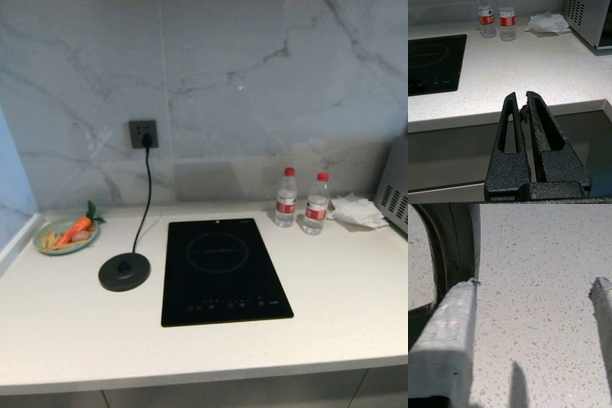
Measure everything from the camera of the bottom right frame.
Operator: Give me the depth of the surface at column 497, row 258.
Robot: 34.3 cm
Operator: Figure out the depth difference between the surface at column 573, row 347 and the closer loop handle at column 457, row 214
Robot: 21.0 cm
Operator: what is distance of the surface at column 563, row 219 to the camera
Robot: 39.8 cm
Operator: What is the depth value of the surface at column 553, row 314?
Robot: 32.0 cm
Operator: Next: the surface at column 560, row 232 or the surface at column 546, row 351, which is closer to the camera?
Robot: the surface at column 546, row 351
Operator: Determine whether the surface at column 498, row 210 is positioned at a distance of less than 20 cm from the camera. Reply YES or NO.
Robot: NO
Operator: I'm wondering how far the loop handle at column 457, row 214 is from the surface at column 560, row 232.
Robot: 30.5 cm
